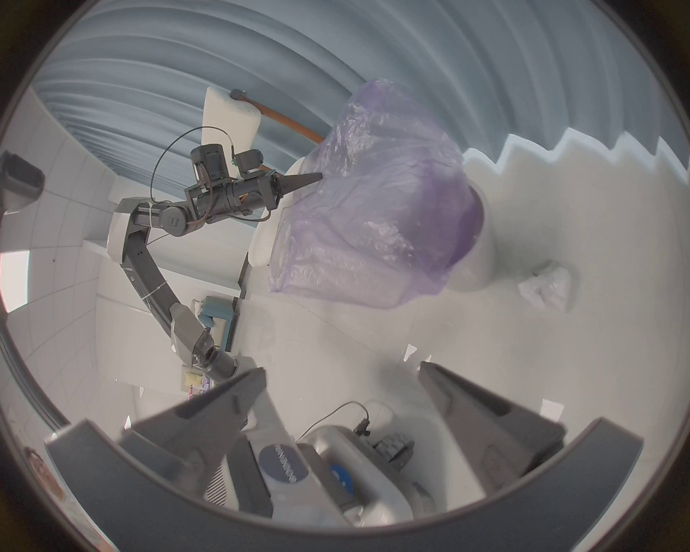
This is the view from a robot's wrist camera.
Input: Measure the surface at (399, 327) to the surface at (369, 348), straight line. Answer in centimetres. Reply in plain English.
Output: A straight line from the surface at (399, 327) to the surface at (369, 348) would be 14.6 centimetres long.
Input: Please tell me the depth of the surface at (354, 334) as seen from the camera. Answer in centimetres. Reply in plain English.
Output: The z-distance from the camera to the surface at (354, 334) is 73.2 centimetres.
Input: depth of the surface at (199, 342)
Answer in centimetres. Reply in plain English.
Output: The surface at (199, 342) appears at a camera distance of 31.6 centimetres.
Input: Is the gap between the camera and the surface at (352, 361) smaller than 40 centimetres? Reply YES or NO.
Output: NO
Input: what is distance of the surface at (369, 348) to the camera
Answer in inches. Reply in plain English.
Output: The surface at (369, 348) sits 25.6 inches from the camera.
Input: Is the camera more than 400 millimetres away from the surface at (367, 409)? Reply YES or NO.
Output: YES
